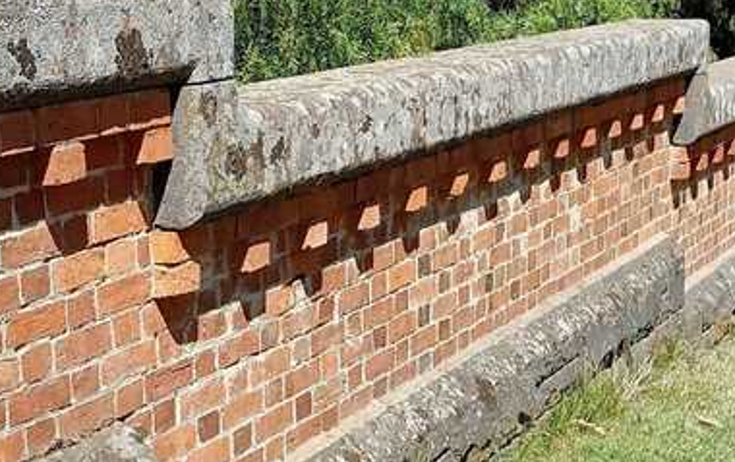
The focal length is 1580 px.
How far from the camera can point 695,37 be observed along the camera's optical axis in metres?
7.85

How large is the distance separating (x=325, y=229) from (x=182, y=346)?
0.81 metres

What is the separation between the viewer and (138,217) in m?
3.86

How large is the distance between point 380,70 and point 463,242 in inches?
30.3

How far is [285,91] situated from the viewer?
4.66 m

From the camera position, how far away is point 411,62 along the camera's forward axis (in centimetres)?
590

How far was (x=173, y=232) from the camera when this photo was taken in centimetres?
392

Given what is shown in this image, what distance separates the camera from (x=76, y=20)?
11.0 feet

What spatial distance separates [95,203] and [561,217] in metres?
3.38

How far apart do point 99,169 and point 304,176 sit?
2.70 ft

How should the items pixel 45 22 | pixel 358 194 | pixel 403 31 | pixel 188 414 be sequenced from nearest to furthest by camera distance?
pixel 45 22 < pixel 188 414 < pixel 358 194 < pixel 403 31

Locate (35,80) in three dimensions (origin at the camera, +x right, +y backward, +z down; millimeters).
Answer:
(-687, -3236, -314)

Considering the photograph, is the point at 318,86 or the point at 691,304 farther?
the point at 691,304

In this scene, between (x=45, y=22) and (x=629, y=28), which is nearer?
(x=45, y=22)

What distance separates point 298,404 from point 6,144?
169 centimetres

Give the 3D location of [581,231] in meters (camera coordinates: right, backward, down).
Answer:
(0.92, -6.98, 0.00)

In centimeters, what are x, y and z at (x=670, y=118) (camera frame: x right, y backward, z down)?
(147, -792, -55)

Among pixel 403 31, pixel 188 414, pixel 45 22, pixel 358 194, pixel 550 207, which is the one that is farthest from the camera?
pixel 403 31

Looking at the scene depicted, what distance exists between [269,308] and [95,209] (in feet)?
3.13

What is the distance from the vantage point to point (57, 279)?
357cm

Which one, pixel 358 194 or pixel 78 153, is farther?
pixel 358 194

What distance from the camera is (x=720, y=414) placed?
6913 millimetres

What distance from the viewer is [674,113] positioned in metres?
7.93
